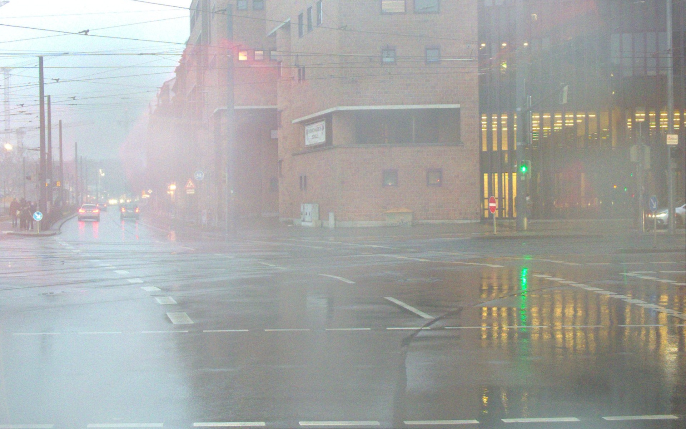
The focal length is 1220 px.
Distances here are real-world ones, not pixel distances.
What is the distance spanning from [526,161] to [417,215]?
28.0 feet

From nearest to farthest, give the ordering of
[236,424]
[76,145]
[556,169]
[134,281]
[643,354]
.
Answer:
[236,424] → [134,281] → [643,354] → [76,145] → [556,169]

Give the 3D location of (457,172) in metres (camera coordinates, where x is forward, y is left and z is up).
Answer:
(66.46, -6.31, 2.02)

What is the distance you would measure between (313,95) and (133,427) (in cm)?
6752

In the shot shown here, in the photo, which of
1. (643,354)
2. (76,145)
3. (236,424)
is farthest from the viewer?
(76,145)

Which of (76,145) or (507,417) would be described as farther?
(76,145)

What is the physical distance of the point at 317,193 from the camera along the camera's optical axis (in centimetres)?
7494

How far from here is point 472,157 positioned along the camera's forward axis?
218 ft

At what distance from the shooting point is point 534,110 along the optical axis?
191ft

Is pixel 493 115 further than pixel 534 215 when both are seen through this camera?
Yes

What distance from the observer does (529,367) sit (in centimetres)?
1091

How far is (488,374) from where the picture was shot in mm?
10607

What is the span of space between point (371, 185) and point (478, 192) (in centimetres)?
581

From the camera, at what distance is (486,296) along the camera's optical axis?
2615 inches

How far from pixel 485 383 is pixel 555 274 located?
521 inches

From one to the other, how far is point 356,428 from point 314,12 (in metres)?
67.3

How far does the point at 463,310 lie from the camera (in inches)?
2608

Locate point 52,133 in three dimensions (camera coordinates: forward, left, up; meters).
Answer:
(57.09, 13.44, 3.55)

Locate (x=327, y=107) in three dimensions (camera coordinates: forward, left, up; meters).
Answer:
(70.97, 0.78, 5.91)

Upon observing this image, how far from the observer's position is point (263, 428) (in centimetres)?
798

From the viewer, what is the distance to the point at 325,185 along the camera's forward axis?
72410mm

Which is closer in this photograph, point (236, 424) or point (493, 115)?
point (236, 424)

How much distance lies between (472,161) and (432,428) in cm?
5880
